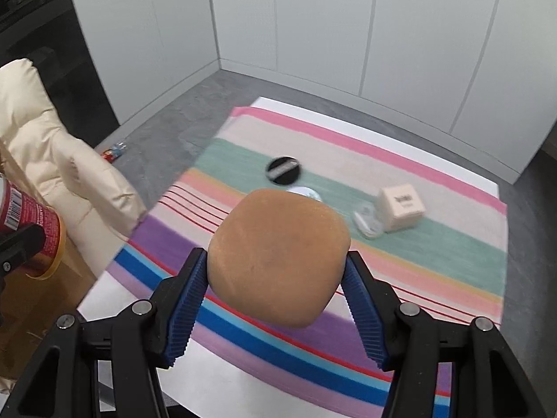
In the camera image, which one lacks the other on its left side: the black lid or the cream cube at 402,207?
The black lid
With 12 o'clock as straight ahead, which is closer to the direction of the cream cube at 402,207 for a viewer at the camera looking where it looks: 9 o'clock or 3 o'clock?
3 o'clock
A rangefinder aimed at the rounded brown bun accidentally measured the black lid instead. Is the resulting reading for the rounded brown bun too low or too high?
Too high
If the image is covered over from the top downward, is the black lid hidden before the rounded brown bun?
Yes
To move the striped cloth at 426,260 farther from the middle of the picture, which way would it have to go, right or left?
Right
Would a stick that only spans the distance from the camera to the rounded brown bun be long enough to touch the cream cube at 402,207 from the camera?
No
